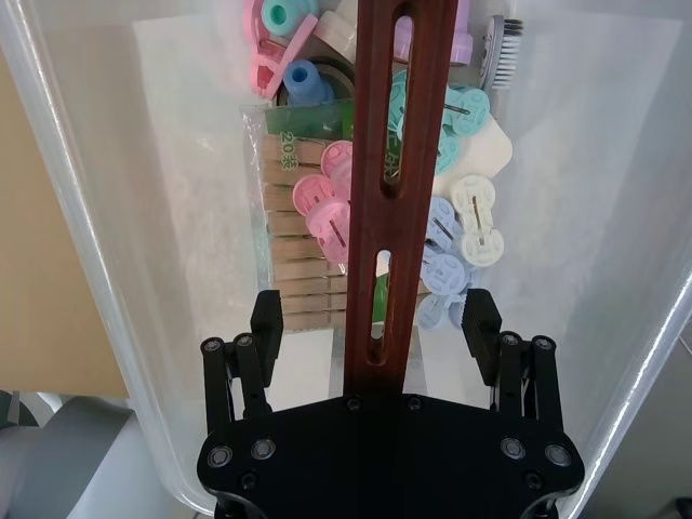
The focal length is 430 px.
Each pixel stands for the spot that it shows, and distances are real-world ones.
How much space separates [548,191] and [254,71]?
185 mm

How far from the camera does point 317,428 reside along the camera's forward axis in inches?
4.56

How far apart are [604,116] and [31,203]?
0.415 meters

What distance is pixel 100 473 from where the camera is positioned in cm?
46.3

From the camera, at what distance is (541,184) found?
0.256 m

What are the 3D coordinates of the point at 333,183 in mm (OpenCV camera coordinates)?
(-5, -40, 220)

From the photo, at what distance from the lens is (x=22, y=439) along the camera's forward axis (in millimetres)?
492

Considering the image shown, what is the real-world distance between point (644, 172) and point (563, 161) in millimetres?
54

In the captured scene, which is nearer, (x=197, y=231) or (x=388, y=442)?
(x=388, y=442)

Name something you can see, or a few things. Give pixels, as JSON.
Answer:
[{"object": "bar", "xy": [396, 184]}]

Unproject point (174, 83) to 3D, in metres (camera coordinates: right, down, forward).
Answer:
(-0.094, -0.098, 0.234)

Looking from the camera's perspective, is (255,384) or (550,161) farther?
(550,161)

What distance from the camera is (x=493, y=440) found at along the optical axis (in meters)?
0.112

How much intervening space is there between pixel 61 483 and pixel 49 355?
5.56 inches

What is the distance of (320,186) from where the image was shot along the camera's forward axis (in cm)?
22.3

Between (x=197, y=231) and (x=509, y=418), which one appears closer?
(x=509, y=418)

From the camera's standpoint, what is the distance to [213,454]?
0.109 metres

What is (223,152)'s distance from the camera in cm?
25.3
